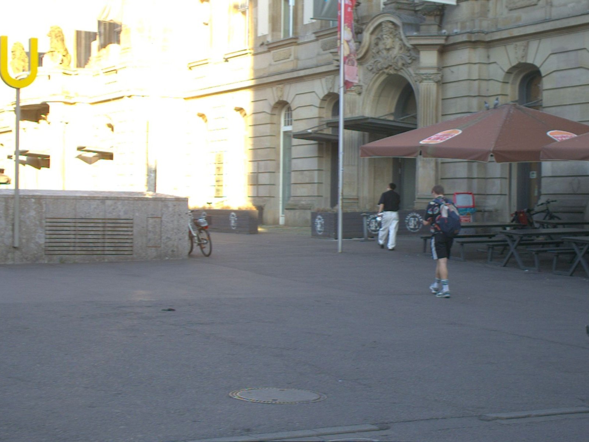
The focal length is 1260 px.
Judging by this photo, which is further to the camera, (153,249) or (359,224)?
(359,224)

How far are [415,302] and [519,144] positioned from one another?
8686 mm

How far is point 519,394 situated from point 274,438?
9.19ft

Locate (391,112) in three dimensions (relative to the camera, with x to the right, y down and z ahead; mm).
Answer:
(3091, -3431, 40211)

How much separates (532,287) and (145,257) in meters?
8.63

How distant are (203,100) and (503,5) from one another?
851 inches

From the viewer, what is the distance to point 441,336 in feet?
47.2

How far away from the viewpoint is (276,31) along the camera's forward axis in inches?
1922

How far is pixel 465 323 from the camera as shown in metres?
15.9

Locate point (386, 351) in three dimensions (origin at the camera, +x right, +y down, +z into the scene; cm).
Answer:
(95, 134, 1299)

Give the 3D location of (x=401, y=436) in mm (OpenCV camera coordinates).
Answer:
(744, 1483, 8756)

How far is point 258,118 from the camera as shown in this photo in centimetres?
5123

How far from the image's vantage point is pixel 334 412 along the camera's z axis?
941cm

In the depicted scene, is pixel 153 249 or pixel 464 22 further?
pixel 464 22

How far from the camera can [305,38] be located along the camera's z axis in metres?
46.2

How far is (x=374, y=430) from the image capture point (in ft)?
29.2

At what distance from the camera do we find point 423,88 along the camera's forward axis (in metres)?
39.7

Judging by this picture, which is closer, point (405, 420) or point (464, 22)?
point (405, 420)

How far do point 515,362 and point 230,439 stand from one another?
192 inches

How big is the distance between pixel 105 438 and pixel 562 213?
25.3 meters

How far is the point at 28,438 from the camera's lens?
8.01 m

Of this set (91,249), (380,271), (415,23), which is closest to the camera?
(380,271)

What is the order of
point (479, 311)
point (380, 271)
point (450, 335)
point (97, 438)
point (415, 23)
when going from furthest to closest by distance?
1. point (415, 23)
2. point (380, 271)
3. point (479, 311)
4. point (450, 335)
5. point (97, 438)
